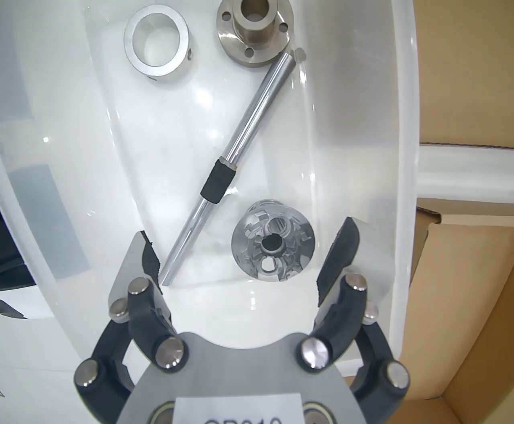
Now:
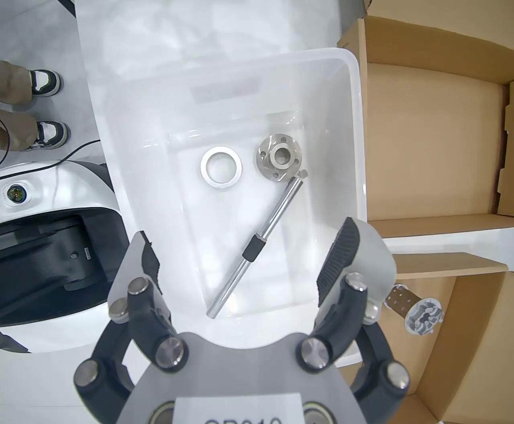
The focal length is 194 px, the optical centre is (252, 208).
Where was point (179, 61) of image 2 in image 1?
out of view
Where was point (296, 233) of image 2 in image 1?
[286, 158]
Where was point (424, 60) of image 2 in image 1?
out of view
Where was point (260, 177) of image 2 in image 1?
[223, 58]
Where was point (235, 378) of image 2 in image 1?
on the gripper
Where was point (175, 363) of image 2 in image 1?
on the gripper
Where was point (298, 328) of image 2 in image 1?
[288, 305]
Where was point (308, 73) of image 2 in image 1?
out of view
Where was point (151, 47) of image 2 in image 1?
out of view
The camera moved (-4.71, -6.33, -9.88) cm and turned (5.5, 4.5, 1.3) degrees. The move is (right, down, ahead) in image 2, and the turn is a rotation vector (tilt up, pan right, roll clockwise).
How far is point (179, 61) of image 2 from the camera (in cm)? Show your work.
In image 1: out of view, so can't triangulate
Depth by eye ≈ 22.0 cm
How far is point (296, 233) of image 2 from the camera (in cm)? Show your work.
In image 1: (286, 158)
Lens distortion: small
With the camera's turn undone = (286, 158) rotated by (-5.5, -4.5, -1.3) degrees = (269, 177)
Shift in y = 177 − 233 = -56 px
Pixels from centre = 177 − 208 = -31 px
Depth = (focal length × move down − pixels from centre × move ahead) ÷ shift = (194 × (-6.33) − (-31) × (-9.88)) ÷ (-56) = (-1228.02 − 306.28) ÷ (-56) = -1534.3 ÷ (-56) = 27.4 cm
